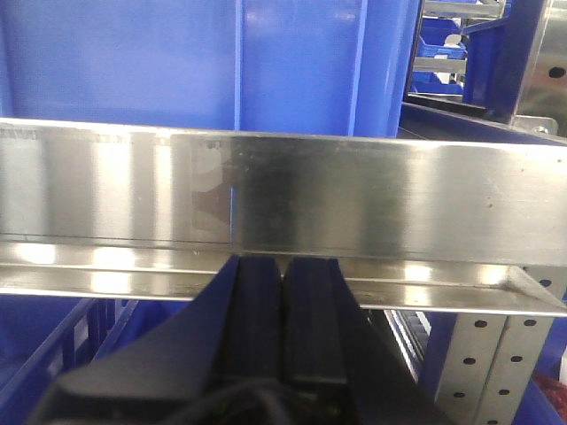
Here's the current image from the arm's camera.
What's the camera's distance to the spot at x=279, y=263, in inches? 9.6 inches
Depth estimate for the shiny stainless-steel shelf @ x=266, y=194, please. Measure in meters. 0.237 meters
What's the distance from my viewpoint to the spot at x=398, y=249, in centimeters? 24.4 centimeters
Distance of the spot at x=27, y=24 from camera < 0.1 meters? no
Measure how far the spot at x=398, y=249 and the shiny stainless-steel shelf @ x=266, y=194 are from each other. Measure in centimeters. 8.0 centimeters
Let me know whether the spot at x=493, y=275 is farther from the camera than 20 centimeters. yes
